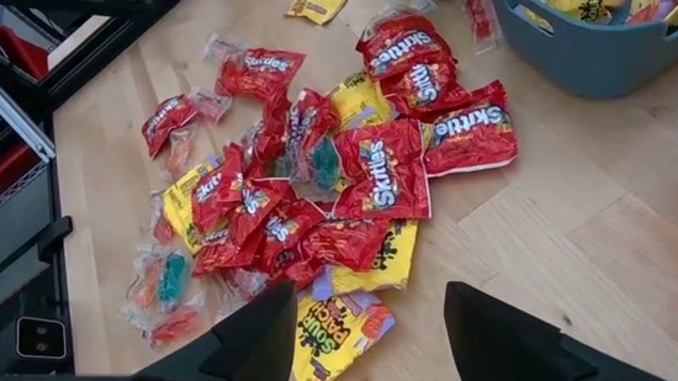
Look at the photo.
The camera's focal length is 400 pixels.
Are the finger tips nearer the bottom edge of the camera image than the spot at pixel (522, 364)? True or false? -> False.
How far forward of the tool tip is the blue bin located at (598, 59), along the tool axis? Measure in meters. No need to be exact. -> 0.16 m.
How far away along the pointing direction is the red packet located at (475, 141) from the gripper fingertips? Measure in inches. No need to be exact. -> 8 in.
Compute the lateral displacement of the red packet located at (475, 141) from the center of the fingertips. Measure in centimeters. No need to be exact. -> Right 9 cm.
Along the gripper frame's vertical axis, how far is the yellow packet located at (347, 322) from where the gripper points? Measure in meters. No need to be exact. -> Down 0.10 m.
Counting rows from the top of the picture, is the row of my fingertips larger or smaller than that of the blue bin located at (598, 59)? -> Larger.
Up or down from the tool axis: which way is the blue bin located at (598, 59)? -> Up.
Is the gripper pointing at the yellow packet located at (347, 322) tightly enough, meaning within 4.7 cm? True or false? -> False.
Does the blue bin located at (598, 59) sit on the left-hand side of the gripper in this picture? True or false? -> False.
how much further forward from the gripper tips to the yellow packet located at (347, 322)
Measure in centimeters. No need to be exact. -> 14 cm.
